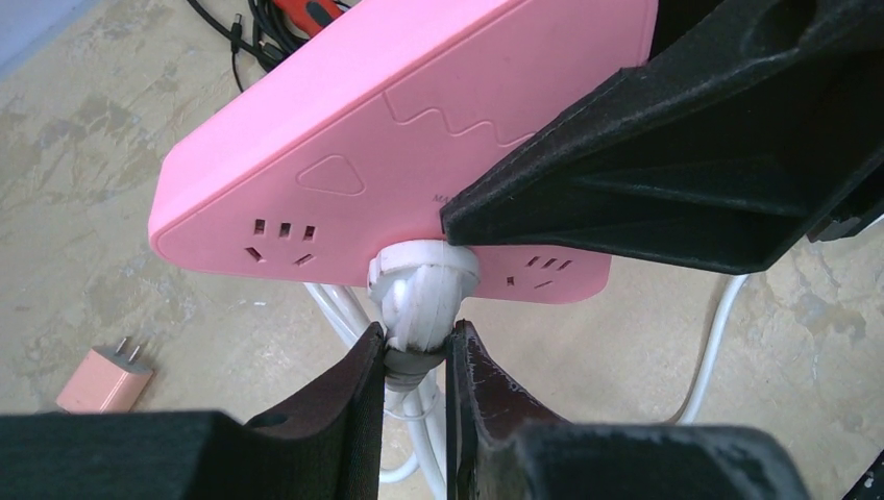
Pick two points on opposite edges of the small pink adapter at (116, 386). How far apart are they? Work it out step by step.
Physical span ≈ 4.5 cm
Edges: (81, 362), (137, 400)
Apparent span = √((137 - 81)² + (400 - 362)²) = 68 px
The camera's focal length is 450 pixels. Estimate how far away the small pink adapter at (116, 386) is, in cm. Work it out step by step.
Distance = focal length · physical span / apparent span = 450 · 4.5 / 68 = 29.8 cm
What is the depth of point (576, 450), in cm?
4.0
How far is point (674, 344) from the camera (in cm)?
31.6
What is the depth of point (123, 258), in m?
0.354
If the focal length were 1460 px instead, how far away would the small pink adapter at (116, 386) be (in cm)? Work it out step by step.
Distance = focal length · physical span / apparent span = 1460 · 4.5 / 68 = 96.6 cm
